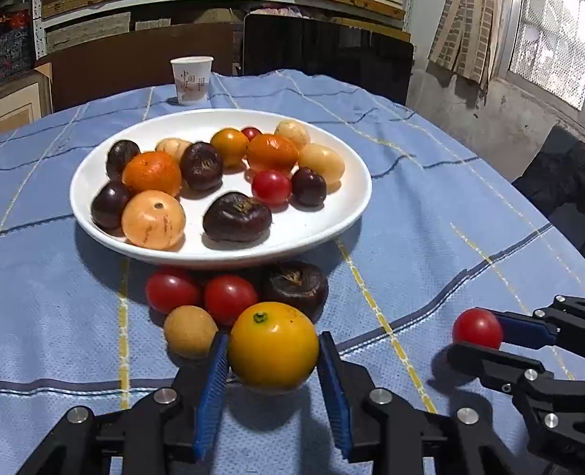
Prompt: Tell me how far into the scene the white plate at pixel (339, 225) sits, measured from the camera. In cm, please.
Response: That's 18.1 centimetres.

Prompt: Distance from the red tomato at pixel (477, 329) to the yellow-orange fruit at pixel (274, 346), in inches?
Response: That's roughly 4.3 inches.

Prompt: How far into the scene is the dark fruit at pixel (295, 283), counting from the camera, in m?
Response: Looks like 0.165 metres.

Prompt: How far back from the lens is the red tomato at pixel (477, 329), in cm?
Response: The camera is 13.0 centimetres from the red tomato at pixel (477, 329).

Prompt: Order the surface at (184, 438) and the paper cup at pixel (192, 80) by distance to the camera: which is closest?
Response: The surface at (184, 438).

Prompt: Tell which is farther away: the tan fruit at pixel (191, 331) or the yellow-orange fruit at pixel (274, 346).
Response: Farther: the tan fruit

